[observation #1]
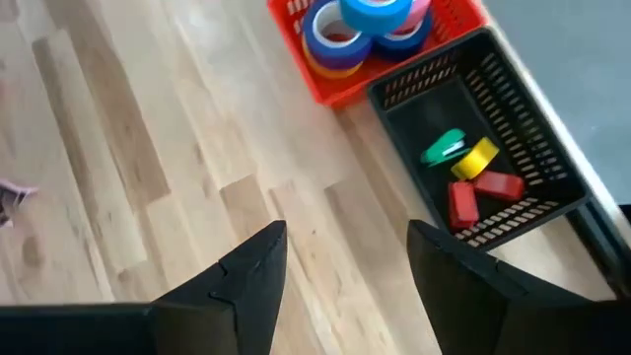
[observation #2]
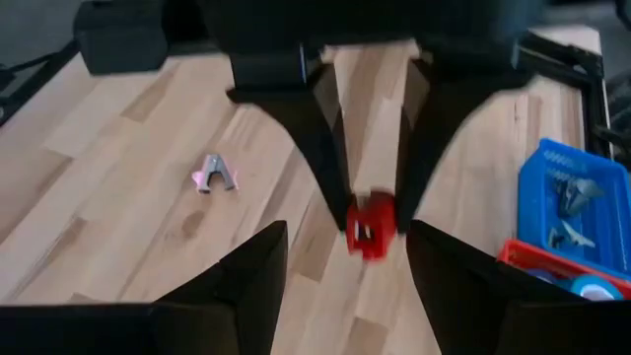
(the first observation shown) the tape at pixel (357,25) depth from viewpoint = 25.9 centimetres
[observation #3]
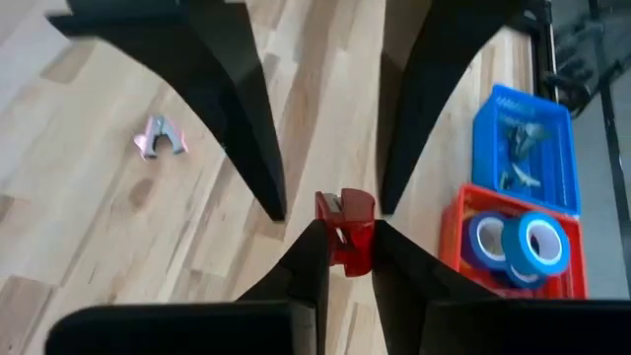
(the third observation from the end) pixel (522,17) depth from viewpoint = 121.0 centimetres
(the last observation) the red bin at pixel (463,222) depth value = 35.0 centimetres
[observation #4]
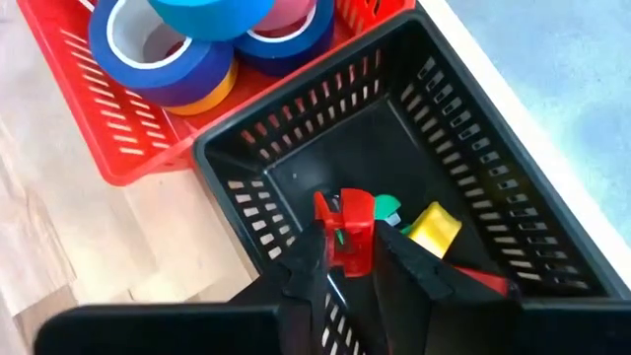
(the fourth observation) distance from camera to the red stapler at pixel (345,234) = 9.7 centimetres
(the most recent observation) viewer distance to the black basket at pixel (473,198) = 16.1 centimetres
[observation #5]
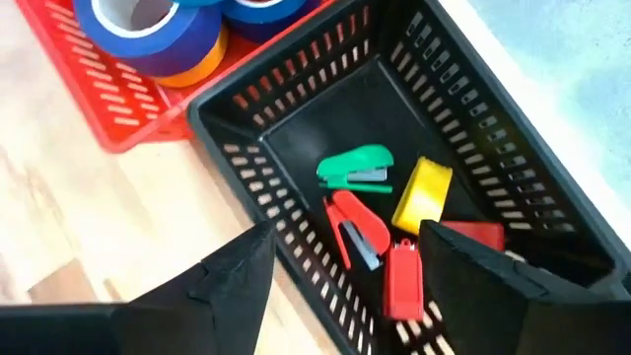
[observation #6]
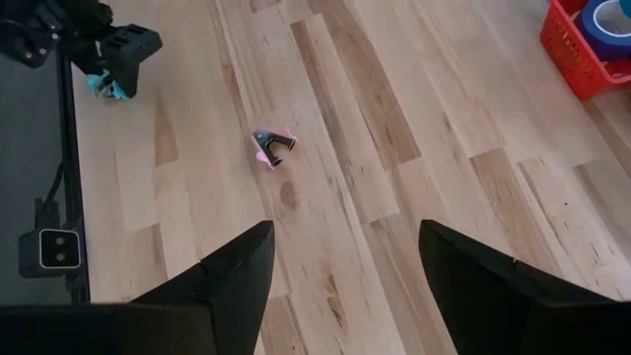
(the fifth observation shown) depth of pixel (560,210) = 13.0 centimetres
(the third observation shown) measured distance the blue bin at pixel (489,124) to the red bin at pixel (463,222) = 13.8 centimetres
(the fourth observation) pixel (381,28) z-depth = 13.2 centimetres
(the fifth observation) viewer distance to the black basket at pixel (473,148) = 15.7 centimetres
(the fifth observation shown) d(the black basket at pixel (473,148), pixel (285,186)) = 9.8 centimetres
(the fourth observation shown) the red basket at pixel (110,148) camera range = 13.9 centimetres
